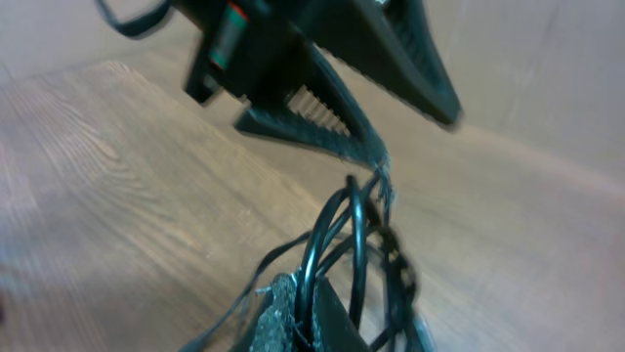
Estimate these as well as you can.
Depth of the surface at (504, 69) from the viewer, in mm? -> 549
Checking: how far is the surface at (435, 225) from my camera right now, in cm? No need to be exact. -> 42
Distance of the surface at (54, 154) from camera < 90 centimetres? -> yes
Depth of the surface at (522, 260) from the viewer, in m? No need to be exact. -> 0.38
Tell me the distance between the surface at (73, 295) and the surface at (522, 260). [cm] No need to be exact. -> 51
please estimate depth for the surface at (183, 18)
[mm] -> 931
